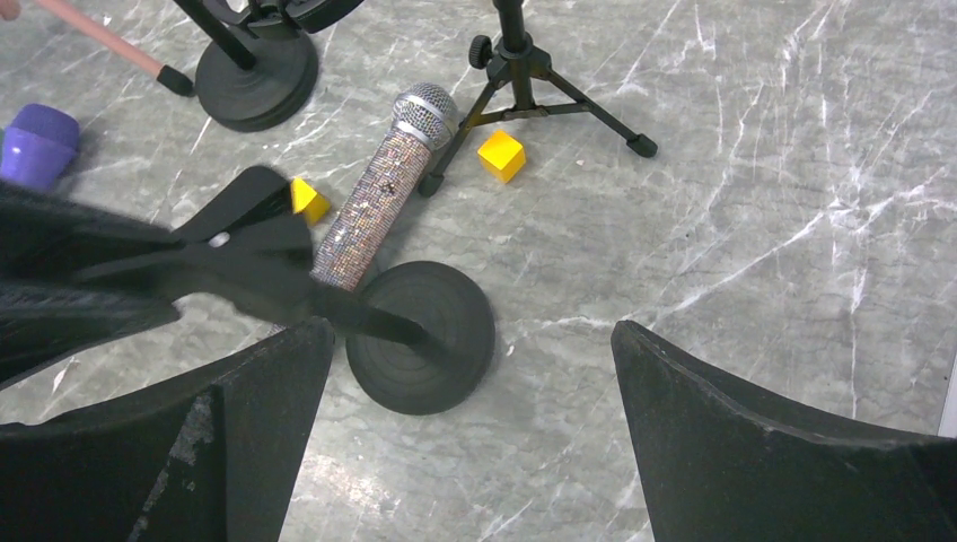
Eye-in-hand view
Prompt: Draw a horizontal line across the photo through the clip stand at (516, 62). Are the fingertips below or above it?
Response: In the photo, the fingertips are below the clip stand at (516, 62).

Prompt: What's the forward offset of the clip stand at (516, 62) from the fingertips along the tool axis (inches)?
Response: 9 inches in the pointing direction.

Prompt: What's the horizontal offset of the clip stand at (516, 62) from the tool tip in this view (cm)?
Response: 2 centimeters right, approximately.

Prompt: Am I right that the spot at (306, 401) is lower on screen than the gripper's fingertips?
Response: Yes.

